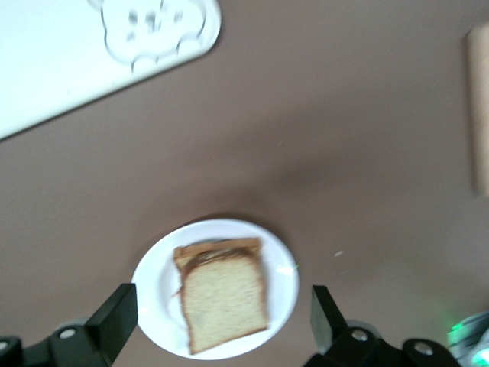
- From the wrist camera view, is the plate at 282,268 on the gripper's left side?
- Nope.
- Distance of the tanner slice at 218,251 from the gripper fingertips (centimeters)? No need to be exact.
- ~21 centimeters.
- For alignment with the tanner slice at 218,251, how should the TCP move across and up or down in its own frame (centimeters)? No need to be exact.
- 2 centimeters left; 5 centimeters down.
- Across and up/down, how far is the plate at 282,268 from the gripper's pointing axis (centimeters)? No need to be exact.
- 6 centimeters right; 9 centimeters down.
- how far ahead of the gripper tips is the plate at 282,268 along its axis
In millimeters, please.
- ~238 millimeters.
